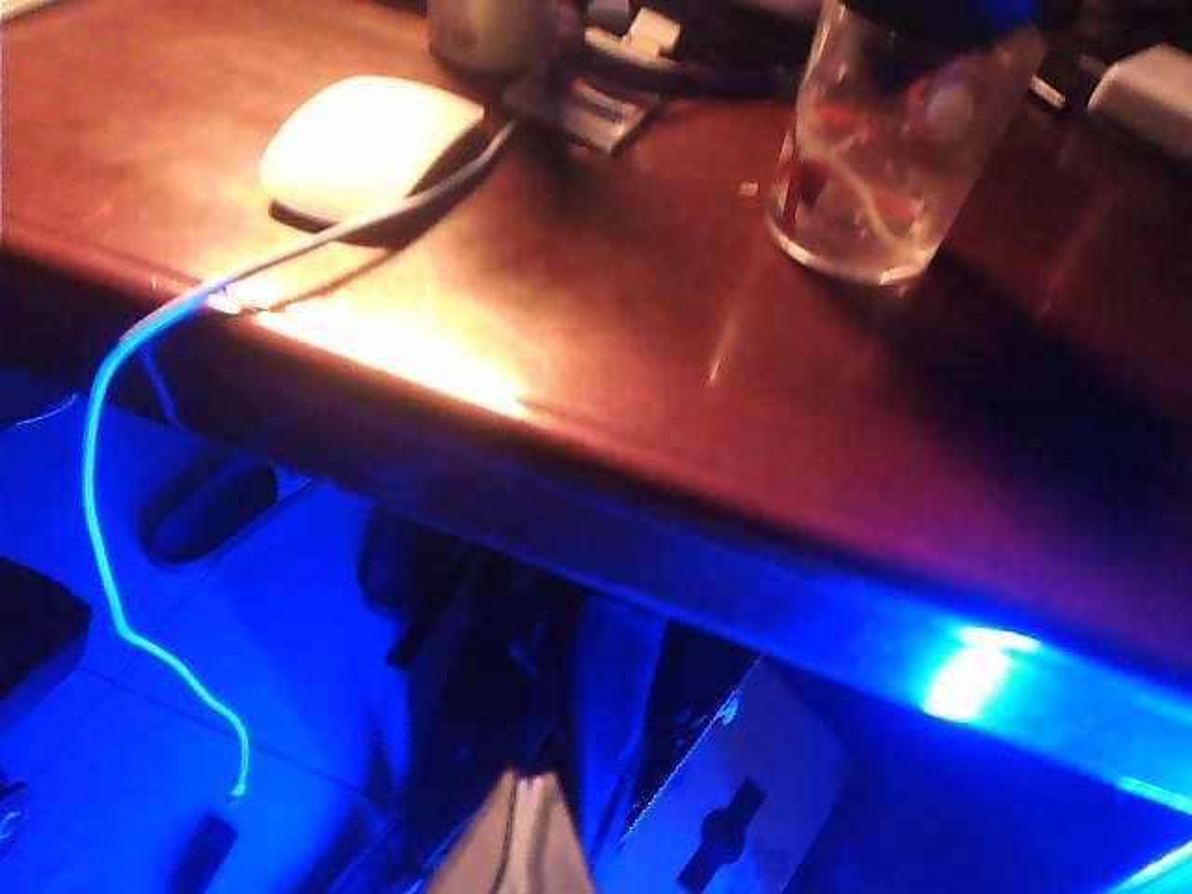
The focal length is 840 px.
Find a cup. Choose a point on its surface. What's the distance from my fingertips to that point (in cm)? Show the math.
Where the fingertips would meet: pixel (529, 788), depth ≈ 9.5 cm
Cup: pixel (904, 110), depth ≈ 29.6 cm
Ahead = object depth - fingertip depth = 29.6 - 9.5 = 20.1 cm
Right of the fingertips ≈ 11.1 cm
Down from the fingertips ≈ -15.6 cm
Total distance = sqrt(ahead^2 + right^2 + down^2) = sqrt(20.1^2 + 11.1^2 + (-15.6)^2) = 27.8 cm
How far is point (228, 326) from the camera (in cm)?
27.5
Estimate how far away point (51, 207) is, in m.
0.299
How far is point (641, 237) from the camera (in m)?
0.344
